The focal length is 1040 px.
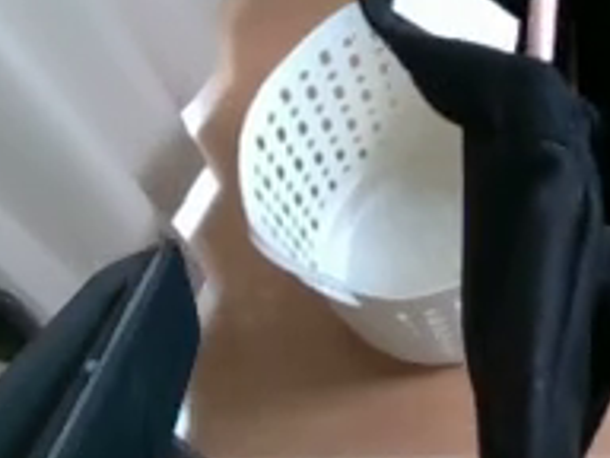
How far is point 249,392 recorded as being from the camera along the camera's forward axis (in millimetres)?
1453

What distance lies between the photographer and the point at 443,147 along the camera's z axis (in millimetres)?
1464

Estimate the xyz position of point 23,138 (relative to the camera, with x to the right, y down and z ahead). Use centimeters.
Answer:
(-23.7, -7.6, 96.6)

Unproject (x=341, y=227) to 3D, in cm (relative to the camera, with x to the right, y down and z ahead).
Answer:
(5.5, -0.2, 144.4)

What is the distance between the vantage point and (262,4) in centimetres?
176.4

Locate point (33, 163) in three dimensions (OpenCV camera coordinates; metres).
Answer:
(-0.235, -0.056, 0.987)

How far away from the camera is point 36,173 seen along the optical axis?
0.995 metres

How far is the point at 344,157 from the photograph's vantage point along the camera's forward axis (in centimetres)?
144.1

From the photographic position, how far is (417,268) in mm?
1406

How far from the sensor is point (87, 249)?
43.53 inches

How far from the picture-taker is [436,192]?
4.767 ft

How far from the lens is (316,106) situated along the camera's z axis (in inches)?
53.49
